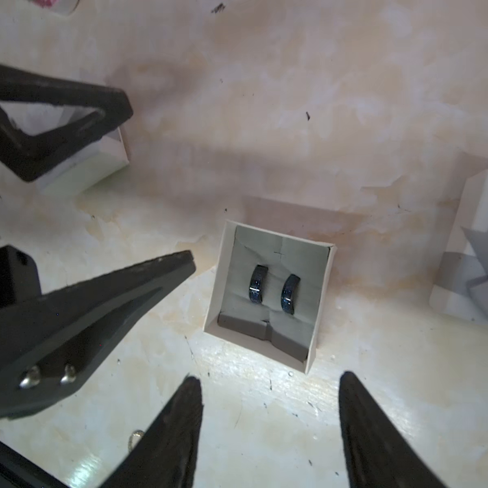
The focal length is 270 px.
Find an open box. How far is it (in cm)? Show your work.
Position in the image: (220, 279)
Edge pixels: (213, 286), (322, 308)
Size in pixels = √((322 - 213)² + (308 - 286)²) = 111 px
Physical size ≈ 7.9 cm
Distance from the camera = focal length · physical size / size in pixels = 270 · 7.9 / 111 = 19.2 cm
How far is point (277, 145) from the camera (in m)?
0.206
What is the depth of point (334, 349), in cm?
18.5
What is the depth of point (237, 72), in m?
0.220
